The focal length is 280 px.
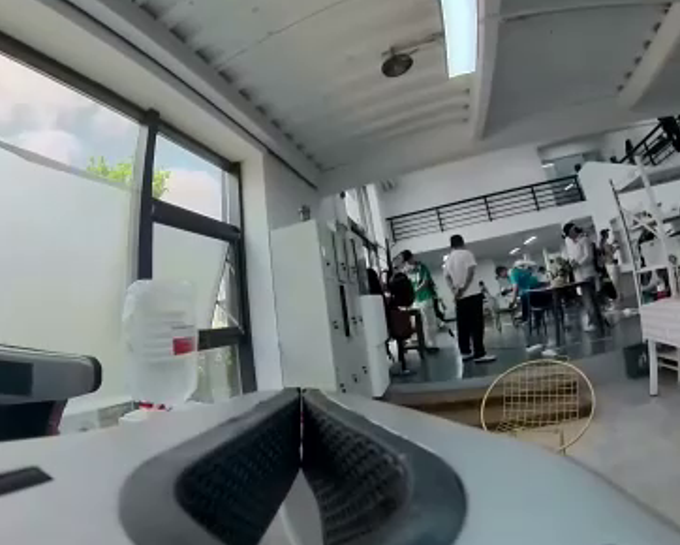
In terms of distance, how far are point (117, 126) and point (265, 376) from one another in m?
2.031

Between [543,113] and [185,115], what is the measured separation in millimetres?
3470

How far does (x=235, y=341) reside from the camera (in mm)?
2069

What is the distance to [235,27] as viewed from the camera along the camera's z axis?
1302 millimetres

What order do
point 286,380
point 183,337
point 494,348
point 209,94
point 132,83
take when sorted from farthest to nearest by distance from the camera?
1. point 494,348
2. point 286,380
3. point 209,94
4. point 132,83
5. point 183,337

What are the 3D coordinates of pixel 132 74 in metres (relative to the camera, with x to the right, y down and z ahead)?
(-1.182, -1.146, 1.159)

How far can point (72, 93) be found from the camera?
3.294 ft

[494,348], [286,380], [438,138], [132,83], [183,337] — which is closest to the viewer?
[183,337]

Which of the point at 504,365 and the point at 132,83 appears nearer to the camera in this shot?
the point at 132,83

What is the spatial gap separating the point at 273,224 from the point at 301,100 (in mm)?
1079

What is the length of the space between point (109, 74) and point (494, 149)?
134.23 inches

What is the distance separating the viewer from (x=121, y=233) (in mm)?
1316

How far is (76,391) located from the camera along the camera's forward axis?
0.408 feet

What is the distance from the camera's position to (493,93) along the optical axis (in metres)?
2.259

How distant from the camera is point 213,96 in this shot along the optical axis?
1.642 metres

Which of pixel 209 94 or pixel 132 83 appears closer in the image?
pixel 132 83

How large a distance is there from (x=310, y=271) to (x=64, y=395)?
1.916m

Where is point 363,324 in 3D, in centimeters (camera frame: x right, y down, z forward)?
(22.0, 48.1, 263.9)

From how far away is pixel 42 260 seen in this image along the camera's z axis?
90.5 cm

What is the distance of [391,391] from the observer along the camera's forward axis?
288.1 cm

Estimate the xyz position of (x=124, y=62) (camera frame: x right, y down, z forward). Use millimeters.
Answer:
(-1177, -1165, 1071)

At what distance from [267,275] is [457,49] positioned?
200.3 cm

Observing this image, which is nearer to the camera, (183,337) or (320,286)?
(183,337)
